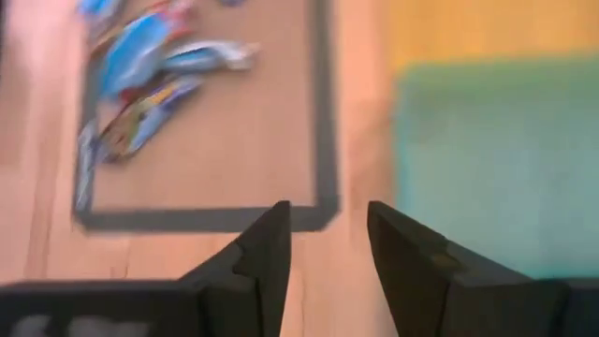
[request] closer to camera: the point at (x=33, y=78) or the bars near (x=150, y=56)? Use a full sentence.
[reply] Comparing the point at (x=33, y=78) with the bars near (x=150, y=56), the nearer to the camera is the bars near (x=150, y=56).
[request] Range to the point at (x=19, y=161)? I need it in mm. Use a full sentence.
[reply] The point at (x=19, y=161) has a depth from the camera of 342 millimetres.
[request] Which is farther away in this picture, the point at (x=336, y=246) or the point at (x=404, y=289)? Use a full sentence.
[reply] Of the point at (x=336, y=246) and the point at (x=404, y=289), the one farther from the camera is the point at (x=336, y=246).
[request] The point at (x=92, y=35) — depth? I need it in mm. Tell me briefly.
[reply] The point at (x=92, y=35) is at a depth of 359 millimetres.
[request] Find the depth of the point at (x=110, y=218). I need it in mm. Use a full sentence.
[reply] The distance between the lens and the point at (x=110, y=218) is 322 millimetres.
